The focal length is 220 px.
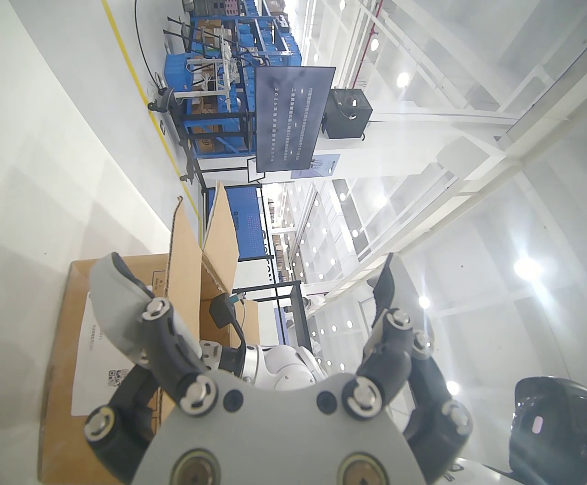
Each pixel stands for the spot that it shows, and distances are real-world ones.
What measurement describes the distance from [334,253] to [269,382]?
598.7cm

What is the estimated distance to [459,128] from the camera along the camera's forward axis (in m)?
3.68

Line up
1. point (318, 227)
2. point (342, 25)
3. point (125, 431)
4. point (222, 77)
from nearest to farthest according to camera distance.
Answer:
point (125, 431) < point (222, 77) < point (342, 25) < point (318, 227)

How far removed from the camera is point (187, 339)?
0.275 ft

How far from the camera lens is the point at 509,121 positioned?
3.25 metres

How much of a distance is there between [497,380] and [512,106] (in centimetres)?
445.0

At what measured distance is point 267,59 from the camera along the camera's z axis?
3.40 metres

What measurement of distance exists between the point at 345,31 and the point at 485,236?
15.785 ft

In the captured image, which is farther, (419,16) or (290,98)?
(419,16)

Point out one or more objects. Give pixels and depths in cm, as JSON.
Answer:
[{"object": "box", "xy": [69, 321], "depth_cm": 23.0}]

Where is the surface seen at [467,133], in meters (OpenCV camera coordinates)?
(3.277, -1.973, 3.625)

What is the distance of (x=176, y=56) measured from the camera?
262.4 centimetres

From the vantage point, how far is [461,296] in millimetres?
4010

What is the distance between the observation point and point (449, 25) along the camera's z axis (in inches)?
125.53

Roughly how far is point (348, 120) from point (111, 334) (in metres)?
3.98

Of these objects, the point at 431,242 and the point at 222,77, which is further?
the point at 431,242

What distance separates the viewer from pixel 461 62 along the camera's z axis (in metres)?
3.24

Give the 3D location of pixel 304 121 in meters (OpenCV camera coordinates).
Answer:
(0.297, -1.572, 2.722)
